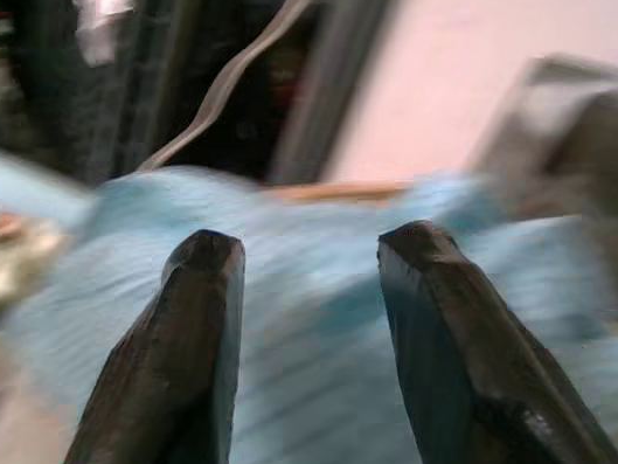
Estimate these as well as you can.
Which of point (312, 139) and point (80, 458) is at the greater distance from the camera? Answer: point (312, 139)
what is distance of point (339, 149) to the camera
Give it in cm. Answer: 87.1
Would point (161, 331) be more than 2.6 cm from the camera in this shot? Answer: Yes.
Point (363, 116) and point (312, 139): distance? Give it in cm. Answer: 10.2
